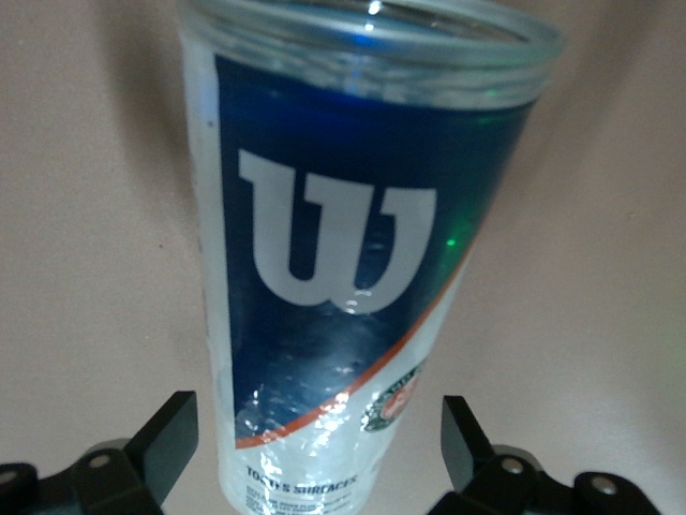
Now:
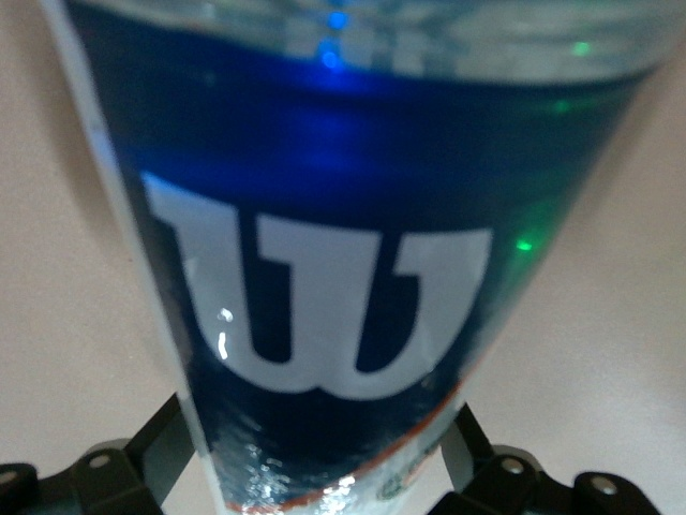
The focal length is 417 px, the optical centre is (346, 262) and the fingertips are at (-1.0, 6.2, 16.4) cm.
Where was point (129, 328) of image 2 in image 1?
[149, 309]
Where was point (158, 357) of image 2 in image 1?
[171, 338]
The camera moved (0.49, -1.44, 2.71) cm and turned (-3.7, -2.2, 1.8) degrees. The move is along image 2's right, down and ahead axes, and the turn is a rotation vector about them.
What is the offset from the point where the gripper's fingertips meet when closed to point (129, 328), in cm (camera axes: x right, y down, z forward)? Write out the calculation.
Match in image 1: (149, 309)
Lens distortion: small
With the camera's turn undone = (149, 309) rotated by (3.7, 2.2, -1.8) degrees = (170, 287)
Shift in x = 170 − 129 = 41 px
Pixels from centre = 170 − 346 = -176 px
Depth = (focal length × move right − pixels from centre × move ahead) / shift = (417 × 0.49 − (-176) × 2.71) / 41 = (204.33 − (-476.96)) / 41 = 681.29 / 41 = 16.6 cm
Right of the camera = (x − centre x) × depth / focal length = (129 − 346) × 16.6 / 417 = -8.6 cm
Down from the camera = (y − centre y) × depth / focal length = (328 − 262) × 16.6 / 417 = 2.6 cm
From the fingertips = (right, down, depth) − fingertips = (-8.6, 2.6, 16.6) − (-1.0, 6.2, 16.4) = (-7.6, -3.6, 0.2) cm
Between the fingers? no
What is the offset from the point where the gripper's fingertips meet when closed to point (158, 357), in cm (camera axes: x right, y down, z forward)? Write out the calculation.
Match in image 1: (171, 338)
Lens distortion: small
With the camera's turn undone = (171, 338) rotated by (3.7, 2.2, -1.8) degrees = (193, 315)
Shift in y = 315 − 357 = -42 px
Pixels from centre = 315 − 262 = 53 px
Depth = (focal length × move down − pixels from centre × move ahead) / shift = (417 × (-1.44) − 53 × 2.71) / (-42) = (-600.48 − 143.63) / (-42) = -744.11 / (-42) = 17.7 cm
Right of the camera = (x − centre x) × depth / focal length = (158 − 346) × 17.7 / 417 = -8.0 cm
Down from the camera = (y − centre y) × depth / focal length = (357 − 262) × 17.7 / 417 = 4.0 cm
From the fingertips = (right, down, depth) − fingertips = (-8.0, 4.0, 17.7) − (-1.0, 6.2, 16.4) = (-7.0, -2.2, 1.3) cm
Between the fingers? no
